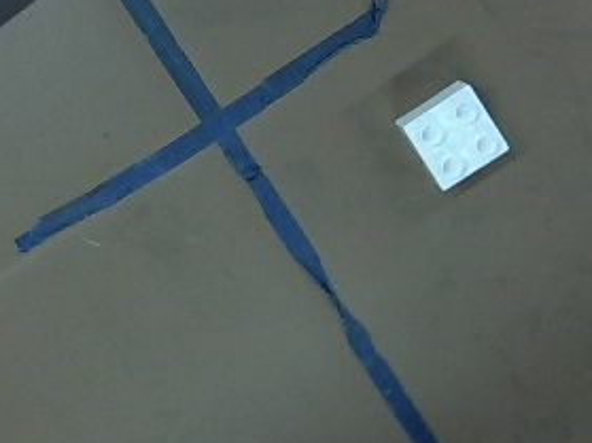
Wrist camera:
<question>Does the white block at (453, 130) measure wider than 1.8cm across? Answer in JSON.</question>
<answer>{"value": true}</answer>
